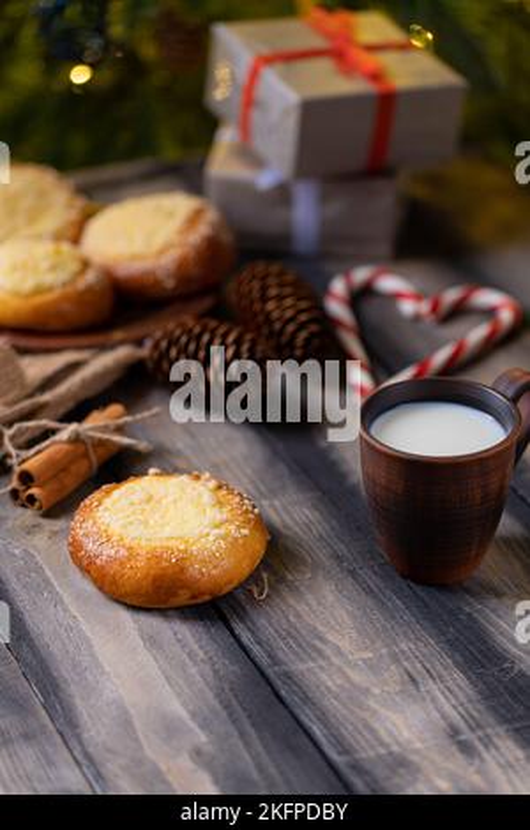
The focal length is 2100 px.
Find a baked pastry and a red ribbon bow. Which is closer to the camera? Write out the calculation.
Baked pastry: at (166, 539), depth ~ 107.2 cm
Red ribbon bow: at (347, 66), depth ~ 137.0 cm
Comparison: 107.2 < 137.0
Closer: baked pastry
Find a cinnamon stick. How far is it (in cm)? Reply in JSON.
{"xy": [64, 465], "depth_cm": 115.7}
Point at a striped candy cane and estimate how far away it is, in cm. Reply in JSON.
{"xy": [417, 311], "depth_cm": 132.2}
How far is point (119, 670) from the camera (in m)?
1.035
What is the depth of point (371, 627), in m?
1.061
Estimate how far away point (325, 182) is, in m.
1.385
